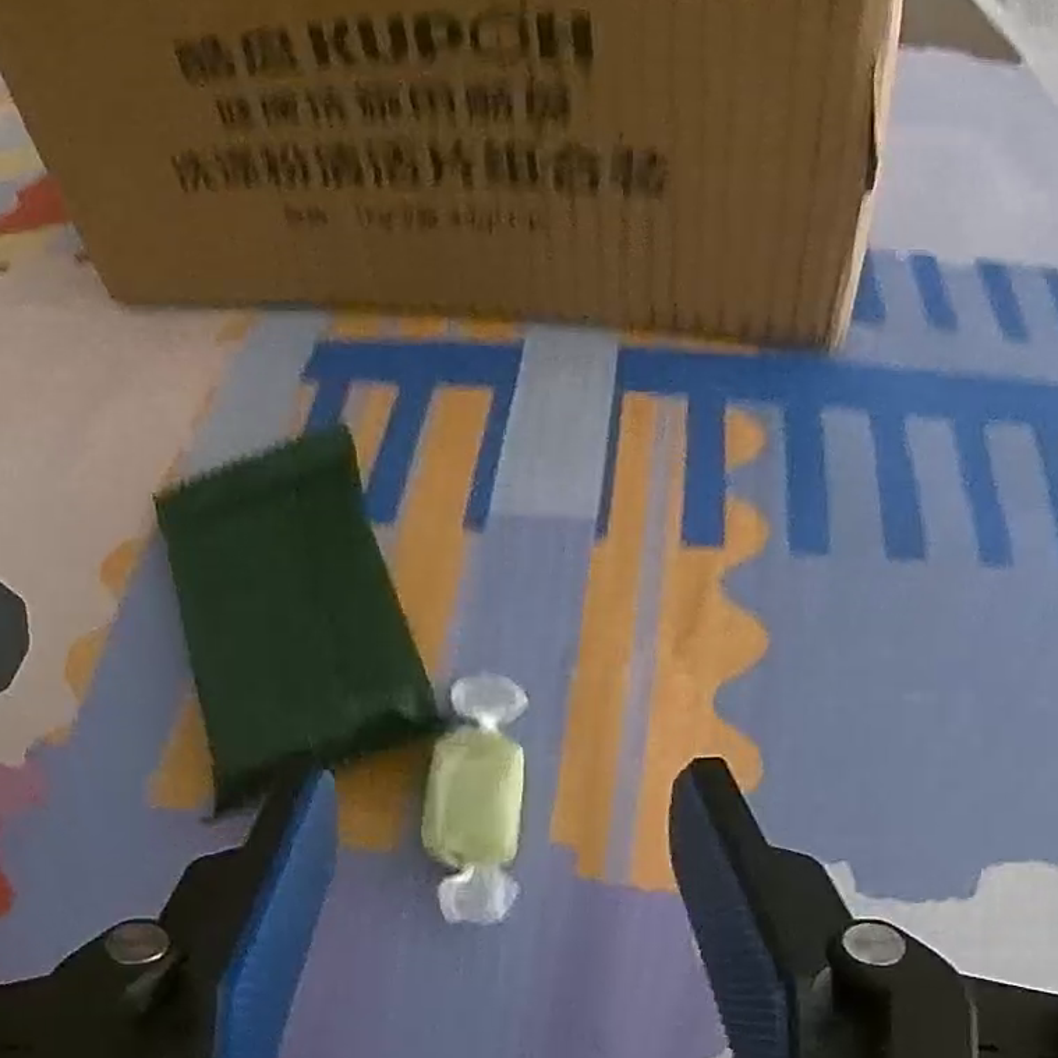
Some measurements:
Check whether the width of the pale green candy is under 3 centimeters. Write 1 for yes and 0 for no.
1

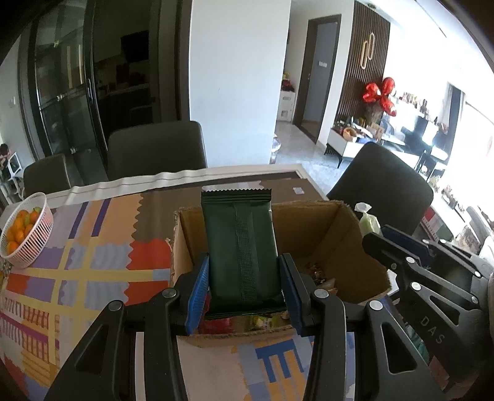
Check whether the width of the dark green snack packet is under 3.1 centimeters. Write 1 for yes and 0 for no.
0

